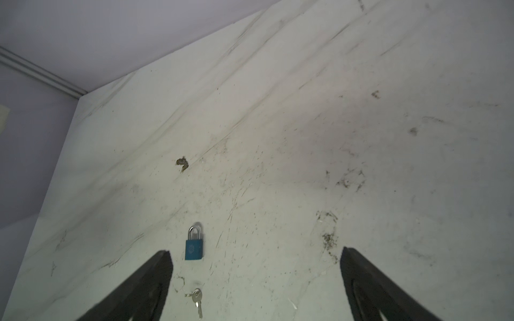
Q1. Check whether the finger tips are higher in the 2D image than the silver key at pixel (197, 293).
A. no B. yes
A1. B. yes

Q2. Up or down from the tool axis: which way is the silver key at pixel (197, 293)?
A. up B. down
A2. B. down

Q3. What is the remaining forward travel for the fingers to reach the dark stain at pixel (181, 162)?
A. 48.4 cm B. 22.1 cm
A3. B. 22.1 cm

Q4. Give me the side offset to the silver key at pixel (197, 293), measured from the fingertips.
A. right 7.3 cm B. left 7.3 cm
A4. B. left 7.3 cm

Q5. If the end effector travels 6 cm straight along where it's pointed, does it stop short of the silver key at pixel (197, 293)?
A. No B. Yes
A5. B. Yes

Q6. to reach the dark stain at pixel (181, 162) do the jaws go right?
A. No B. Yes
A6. A. No

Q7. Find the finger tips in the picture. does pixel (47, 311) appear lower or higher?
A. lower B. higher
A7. A. lower

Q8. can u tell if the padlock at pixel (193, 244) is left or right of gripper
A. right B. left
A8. B. left

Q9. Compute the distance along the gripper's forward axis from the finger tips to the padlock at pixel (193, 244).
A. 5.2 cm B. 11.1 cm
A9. B. 11.1 cm

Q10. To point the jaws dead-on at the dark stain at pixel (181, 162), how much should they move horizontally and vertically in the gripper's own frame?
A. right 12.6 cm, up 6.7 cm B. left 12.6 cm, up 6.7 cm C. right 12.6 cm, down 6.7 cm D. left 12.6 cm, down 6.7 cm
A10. D. left 12.6 cm, down 6.7 cm

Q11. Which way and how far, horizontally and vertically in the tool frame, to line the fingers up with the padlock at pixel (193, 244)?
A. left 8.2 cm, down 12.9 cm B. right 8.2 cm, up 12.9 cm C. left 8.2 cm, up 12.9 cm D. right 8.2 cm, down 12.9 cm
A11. A. left 8.2 cm, down 12.9 cm

